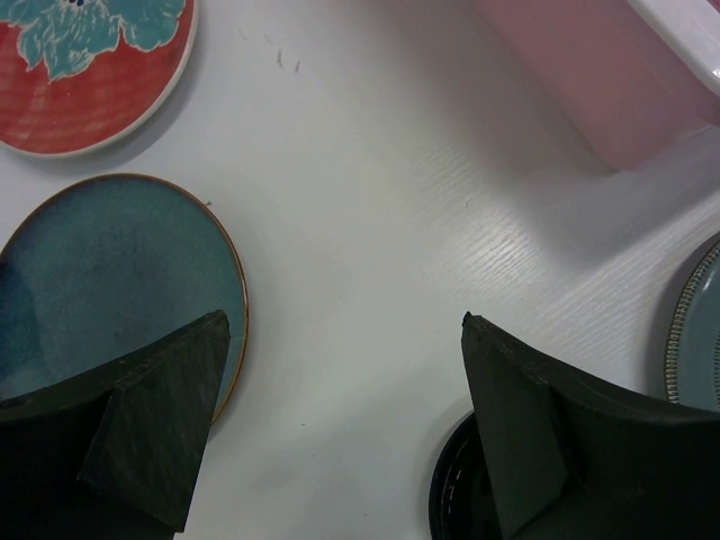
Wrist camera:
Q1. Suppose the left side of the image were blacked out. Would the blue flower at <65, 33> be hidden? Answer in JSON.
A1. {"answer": "yes"}

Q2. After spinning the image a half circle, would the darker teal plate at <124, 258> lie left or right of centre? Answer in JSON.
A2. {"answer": "right"}

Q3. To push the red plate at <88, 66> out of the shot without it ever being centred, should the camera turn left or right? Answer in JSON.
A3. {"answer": "right"}

